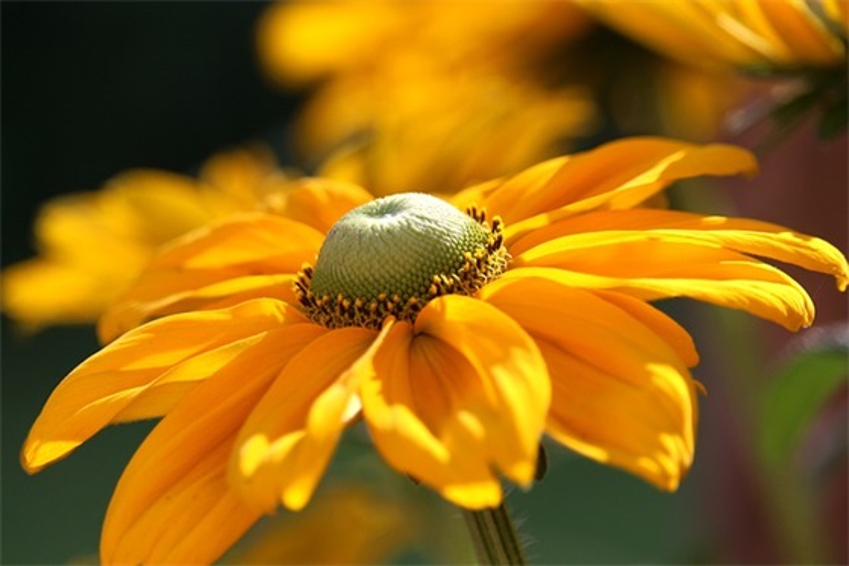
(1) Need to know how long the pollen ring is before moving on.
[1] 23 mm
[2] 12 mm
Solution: 1
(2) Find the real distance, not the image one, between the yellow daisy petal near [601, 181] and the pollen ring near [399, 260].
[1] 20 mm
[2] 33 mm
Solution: 2
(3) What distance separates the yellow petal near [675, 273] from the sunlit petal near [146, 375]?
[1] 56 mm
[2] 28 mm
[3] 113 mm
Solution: 1
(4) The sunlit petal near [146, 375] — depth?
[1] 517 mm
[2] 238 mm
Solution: 2
